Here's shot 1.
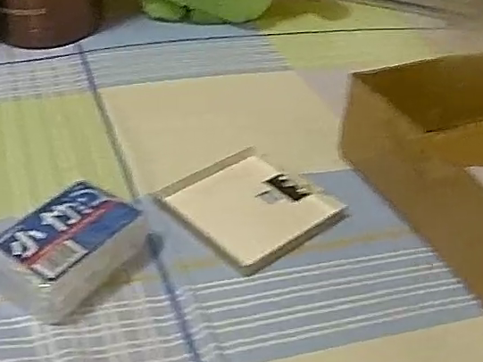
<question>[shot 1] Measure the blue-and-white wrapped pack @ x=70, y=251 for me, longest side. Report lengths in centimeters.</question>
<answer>~8.3 cm</answer>
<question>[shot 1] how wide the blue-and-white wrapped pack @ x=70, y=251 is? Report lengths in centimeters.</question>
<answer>~5.7 cm</answer>
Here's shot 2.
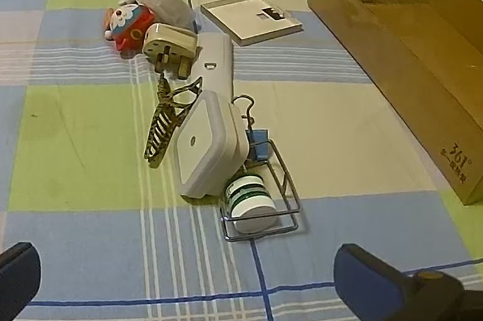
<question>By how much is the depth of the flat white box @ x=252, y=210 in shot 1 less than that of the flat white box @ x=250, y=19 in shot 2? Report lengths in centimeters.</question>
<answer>12.4 cm</answer>
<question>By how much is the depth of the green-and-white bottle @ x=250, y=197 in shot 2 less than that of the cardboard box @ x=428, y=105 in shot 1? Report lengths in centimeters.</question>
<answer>13.6 cm</answer>
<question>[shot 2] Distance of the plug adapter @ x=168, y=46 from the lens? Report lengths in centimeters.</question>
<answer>~43.2 cm</answer>
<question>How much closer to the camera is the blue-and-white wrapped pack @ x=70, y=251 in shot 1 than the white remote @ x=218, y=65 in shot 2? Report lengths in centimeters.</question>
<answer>9.4 cm</answer>
